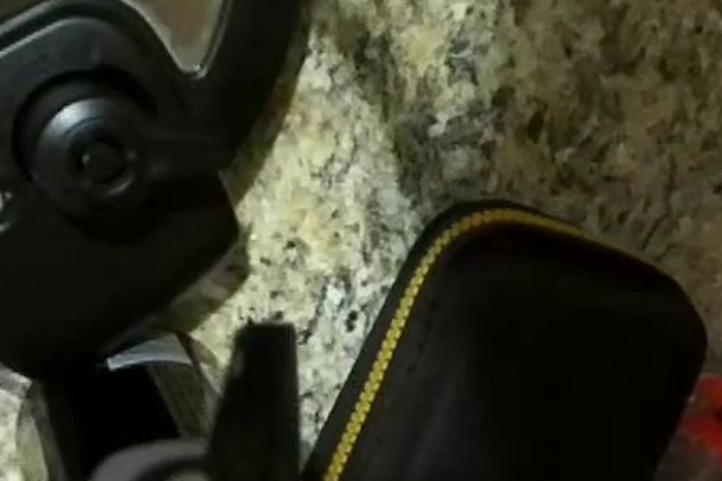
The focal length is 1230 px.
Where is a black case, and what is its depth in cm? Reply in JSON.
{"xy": [528, 366], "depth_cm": 35.1}
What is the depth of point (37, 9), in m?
0.27
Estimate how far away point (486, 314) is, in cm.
34.5
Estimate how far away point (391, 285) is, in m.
0.38
